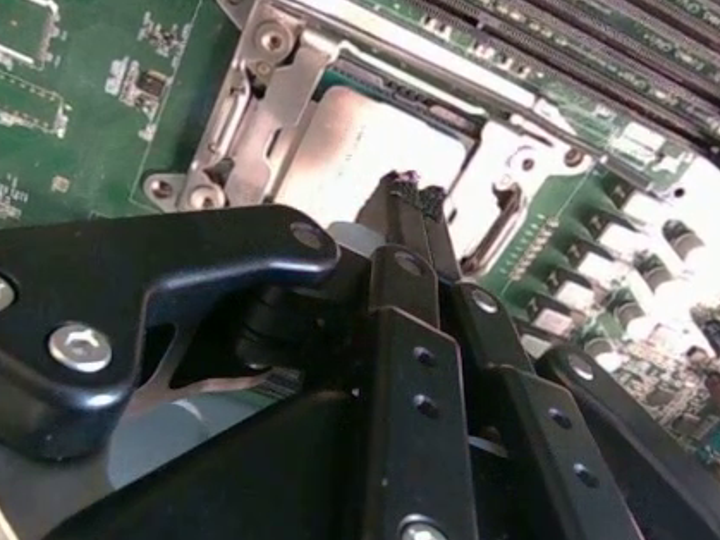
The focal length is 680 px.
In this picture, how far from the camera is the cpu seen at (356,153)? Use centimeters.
16.9 cm.
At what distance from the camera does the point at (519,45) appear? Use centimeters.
16.0 cm.
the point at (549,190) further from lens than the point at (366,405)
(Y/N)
Y.
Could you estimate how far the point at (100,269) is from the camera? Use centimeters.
8.5 cm.
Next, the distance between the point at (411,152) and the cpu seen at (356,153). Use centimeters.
1.4 cm.
